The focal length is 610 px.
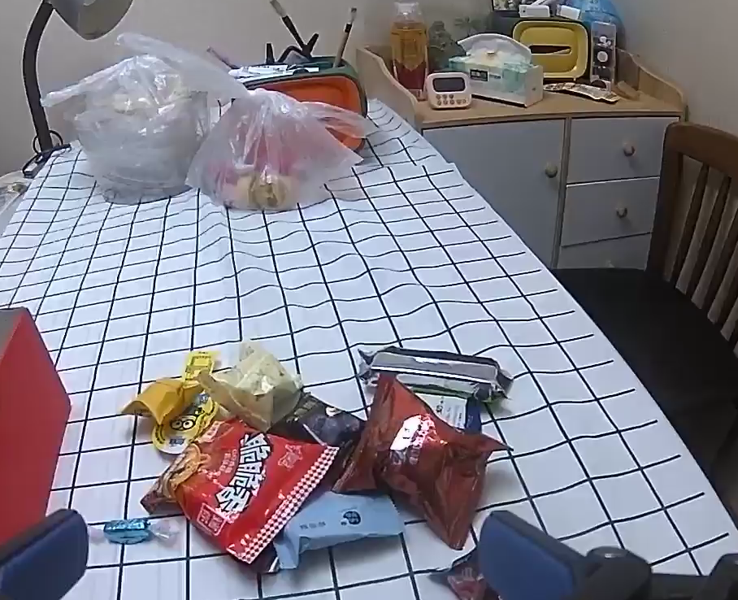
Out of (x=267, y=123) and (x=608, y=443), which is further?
(x=267, y=123)

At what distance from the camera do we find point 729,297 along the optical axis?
1.013m

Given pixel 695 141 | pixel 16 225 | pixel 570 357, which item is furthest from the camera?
pixel 695 141

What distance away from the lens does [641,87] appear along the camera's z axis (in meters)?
1.164

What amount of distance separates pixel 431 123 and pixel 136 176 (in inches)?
18.91

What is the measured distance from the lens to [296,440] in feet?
1.370

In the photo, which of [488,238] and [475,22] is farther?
[475,22]

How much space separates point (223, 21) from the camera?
1095 millimetres

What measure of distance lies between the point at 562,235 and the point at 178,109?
0.759 m

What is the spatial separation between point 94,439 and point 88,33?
0.687 meters

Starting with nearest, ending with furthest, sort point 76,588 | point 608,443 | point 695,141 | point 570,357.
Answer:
point 76,588, point 608,443, point 570,357, point 695,141

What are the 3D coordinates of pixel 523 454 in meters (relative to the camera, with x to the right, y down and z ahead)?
(0.114, 0.109, 0.423)

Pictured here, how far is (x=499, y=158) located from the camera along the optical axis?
1046 millimetres

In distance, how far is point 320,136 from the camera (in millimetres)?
739

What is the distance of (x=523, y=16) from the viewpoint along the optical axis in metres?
1.121

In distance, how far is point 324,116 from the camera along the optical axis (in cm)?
76.0

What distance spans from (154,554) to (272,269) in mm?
361

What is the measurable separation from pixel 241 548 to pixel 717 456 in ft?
3.586

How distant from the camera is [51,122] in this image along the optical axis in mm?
1043

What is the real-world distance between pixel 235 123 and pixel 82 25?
1.070 ft

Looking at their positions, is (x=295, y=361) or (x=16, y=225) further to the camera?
(x=16, y=225)

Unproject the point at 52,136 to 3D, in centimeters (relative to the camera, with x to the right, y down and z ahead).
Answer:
(-60.7, -33.9, 104.6)

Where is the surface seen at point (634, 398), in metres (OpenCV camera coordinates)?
(0.222, 0.075, 0.464)
